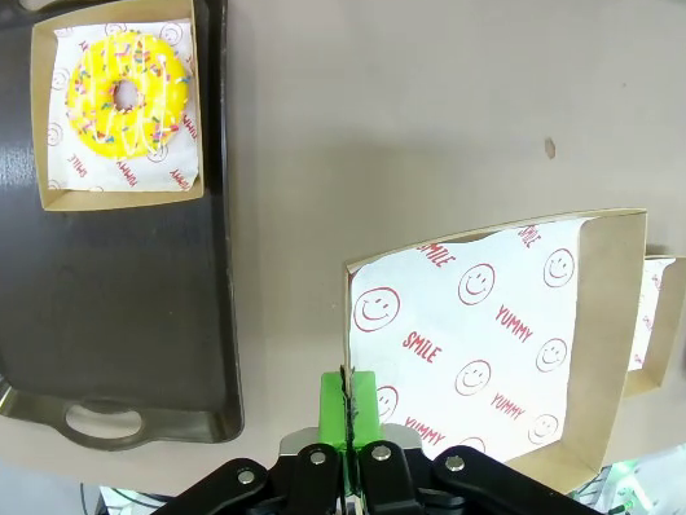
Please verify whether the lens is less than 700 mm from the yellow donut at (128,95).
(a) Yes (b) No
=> a
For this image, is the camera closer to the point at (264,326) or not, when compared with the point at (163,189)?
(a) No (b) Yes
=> a
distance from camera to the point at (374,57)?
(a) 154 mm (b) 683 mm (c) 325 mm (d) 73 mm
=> c
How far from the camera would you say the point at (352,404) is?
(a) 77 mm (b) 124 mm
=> b
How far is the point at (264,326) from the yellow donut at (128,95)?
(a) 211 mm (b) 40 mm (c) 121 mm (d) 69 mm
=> a
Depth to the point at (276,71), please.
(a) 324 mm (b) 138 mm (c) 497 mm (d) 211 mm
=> a
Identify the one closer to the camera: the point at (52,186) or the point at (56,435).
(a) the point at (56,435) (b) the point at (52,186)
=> b
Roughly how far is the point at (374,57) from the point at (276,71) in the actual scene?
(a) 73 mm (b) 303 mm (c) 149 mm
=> a
